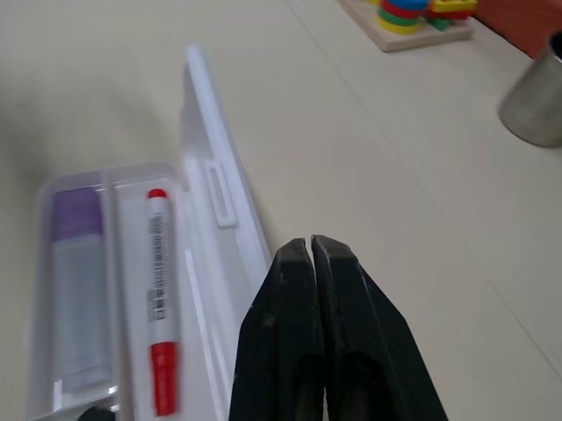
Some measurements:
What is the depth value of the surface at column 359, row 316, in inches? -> 2.5
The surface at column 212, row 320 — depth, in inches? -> 7.4
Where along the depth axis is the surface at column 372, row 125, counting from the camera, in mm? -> 299
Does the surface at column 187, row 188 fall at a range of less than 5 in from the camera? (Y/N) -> N
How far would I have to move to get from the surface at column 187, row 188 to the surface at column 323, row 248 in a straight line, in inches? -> 6.5
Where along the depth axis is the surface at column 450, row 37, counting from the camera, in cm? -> 38.4
